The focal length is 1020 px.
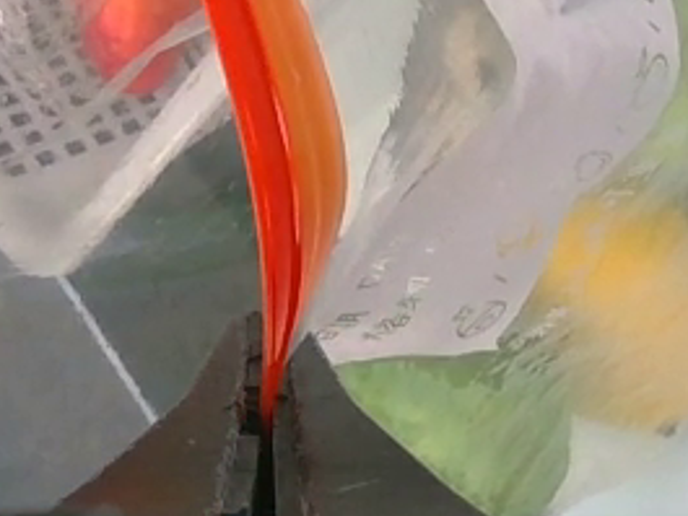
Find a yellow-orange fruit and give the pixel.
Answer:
(634, 302)

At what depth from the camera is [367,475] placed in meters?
0.090

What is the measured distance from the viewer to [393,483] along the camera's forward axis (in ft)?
0.289

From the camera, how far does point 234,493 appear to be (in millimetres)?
86

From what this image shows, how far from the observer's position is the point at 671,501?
0.376 meters

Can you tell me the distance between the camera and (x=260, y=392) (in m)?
0.113
